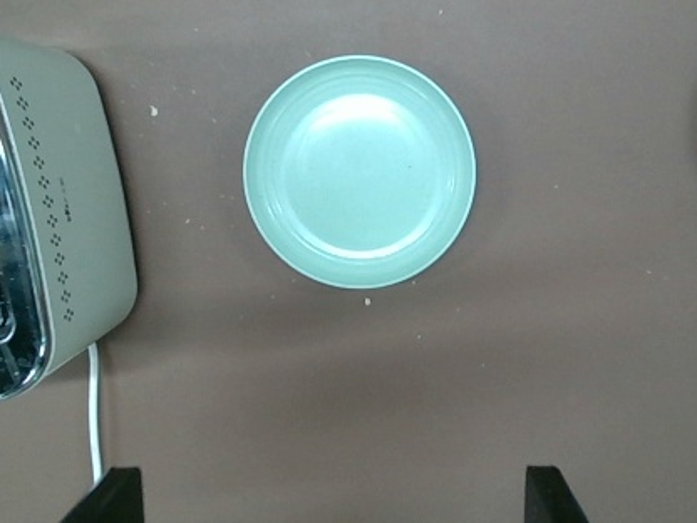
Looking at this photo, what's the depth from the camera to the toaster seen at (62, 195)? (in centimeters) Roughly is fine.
around 46 centimeters
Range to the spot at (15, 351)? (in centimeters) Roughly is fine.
around 43 centimeters
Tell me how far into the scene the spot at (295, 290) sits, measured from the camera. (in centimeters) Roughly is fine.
around 60 centimeters
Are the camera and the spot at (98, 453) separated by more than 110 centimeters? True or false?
false
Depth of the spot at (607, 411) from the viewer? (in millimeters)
around 610 millimeters
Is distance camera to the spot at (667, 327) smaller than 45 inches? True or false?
true
